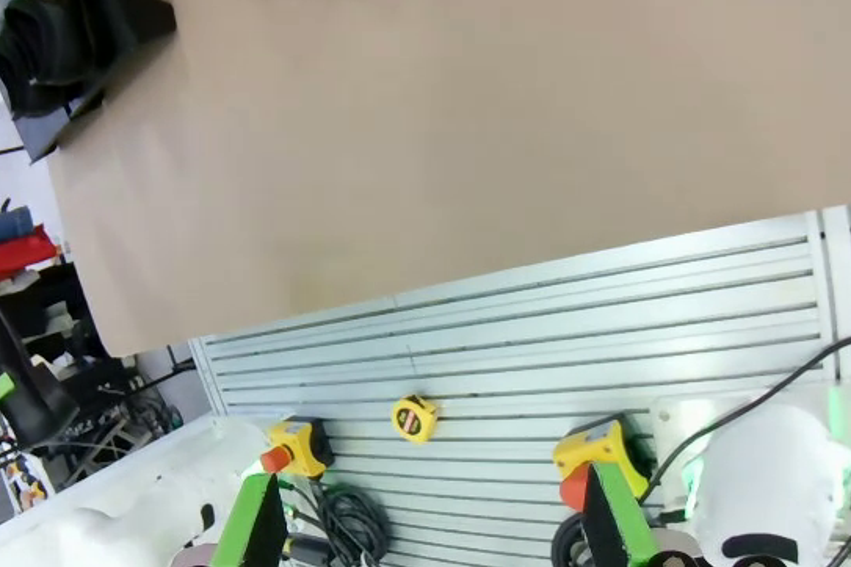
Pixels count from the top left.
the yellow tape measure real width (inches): 2.4
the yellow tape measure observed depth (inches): 28.4
